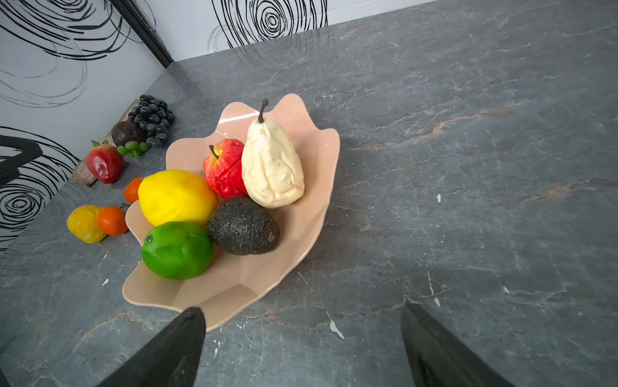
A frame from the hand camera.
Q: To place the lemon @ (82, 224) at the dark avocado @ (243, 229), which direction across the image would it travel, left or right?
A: right
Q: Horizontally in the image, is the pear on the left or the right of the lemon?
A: right
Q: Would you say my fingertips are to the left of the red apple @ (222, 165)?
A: no
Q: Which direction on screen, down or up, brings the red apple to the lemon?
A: down
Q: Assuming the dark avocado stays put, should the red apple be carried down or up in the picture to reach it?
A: down
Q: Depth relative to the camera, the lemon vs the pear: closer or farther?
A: farther
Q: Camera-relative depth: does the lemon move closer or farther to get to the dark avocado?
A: closer
